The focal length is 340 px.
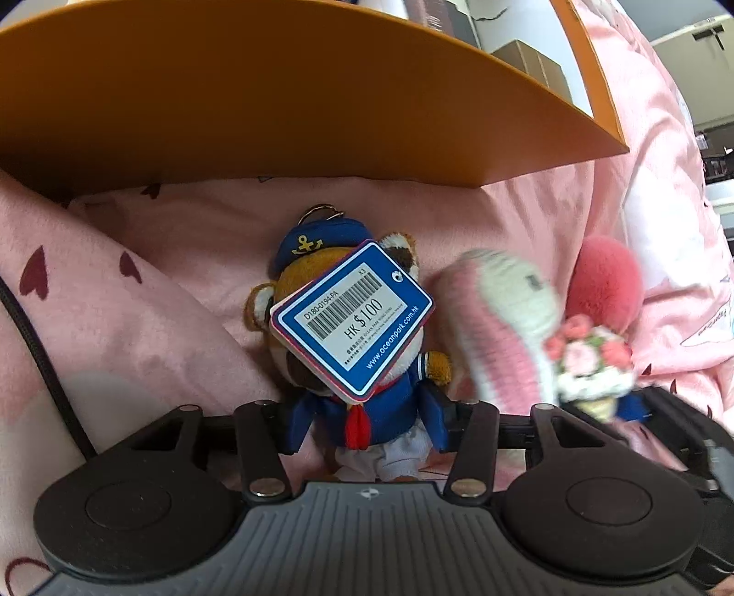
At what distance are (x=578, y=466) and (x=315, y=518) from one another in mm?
54

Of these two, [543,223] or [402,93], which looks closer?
[402,93]

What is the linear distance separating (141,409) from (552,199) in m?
0.285

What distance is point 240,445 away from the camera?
73 mm

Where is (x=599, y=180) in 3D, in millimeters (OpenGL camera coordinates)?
(205, 112, -238)

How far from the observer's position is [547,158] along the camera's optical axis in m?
0.153

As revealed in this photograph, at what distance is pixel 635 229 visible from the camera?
0.760 ft

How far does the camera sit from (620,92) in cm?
22.6

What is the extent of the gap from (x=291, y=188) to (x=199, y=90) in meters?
0.091

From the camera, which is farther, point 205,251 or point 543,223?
point 543,223

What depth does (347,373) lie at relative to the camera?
0.106m

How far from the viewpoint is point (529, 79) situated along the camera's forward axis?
7.8 cm

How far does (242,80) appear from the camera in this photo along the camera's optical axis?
7.1 cm

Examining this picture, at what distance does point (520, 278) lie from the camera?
14.2cm

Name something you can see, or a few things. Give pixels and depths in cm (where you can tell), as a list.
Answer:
- blue price tag (353, 319): 11.5 cm
- black cable (41, 349)
- sailor bear (367, 404)

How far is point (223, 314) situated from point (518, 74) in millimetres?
145

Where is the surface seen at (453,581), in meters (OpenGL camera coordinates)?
(0.013, -0.042, -0.039)

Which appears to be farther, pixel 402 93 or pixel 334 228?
pixel 334 228
